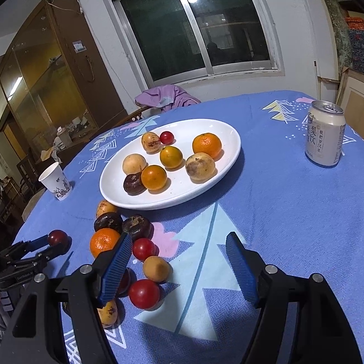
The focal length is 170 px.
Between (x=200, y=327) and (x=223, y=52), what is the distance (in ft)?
5.005

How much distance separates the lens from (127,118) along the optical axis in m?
1.141

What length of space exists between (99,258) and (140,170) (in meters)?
0.241

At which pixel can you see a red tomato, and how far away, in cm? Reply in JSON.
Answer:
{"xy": [144, 294], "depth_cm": 13.1}

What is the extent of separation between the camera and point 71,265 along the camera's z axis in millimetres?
206

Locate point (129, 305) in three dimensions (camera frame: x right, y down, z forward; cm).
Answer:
(-5.8, 13.3, 14.6)

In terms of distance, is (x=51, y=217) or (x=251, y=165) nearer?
(x=251, y=165)

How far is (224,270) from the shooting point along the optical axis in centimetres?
15.1

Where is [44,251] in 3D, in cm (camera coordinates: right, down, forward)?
(-20.1, 9.9, 17.7)

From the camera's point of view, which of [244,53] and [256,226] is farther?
[244,53]

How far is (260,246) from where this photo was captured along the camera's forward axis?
15.7 cm

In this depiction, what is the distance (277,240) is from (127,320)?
0.180m

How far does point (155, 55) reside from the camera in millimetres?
1193

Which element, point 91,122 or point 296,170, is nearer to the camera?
point 296,170

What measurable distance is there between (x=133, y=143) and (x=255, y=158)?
26.3 cm

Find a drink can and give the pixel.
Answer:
(324,133)

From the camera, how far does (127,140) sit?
1.640 ft

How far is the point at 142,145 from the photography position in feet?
1.180

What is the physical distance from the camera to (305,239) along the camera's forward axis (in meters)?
0.141
